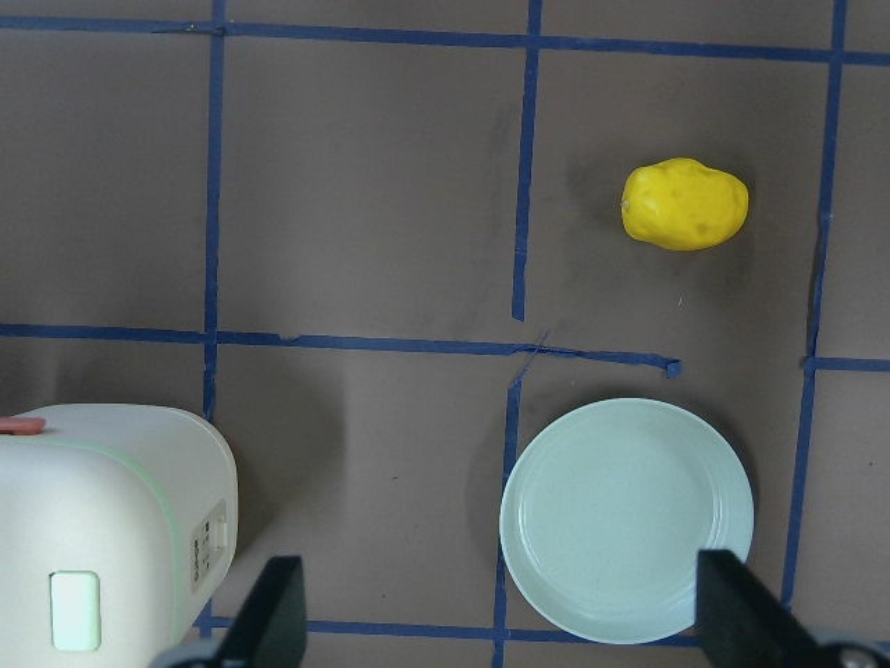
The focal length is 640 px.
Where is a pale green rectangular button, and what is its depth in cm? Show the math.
Location: (73, 587)
Endpoints: (52, 611), (99, 611)
Apparent size = 99 - 52 = 47 px
Physical size ≈ 2.5 cm
Depth = focal length × physical size / apparent size = 640 × 2.5 / 47 = 34.0 cm
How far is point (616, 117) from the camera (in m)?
0.499
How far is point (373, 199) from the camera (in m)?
0.505
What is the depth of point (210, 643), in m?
0.526
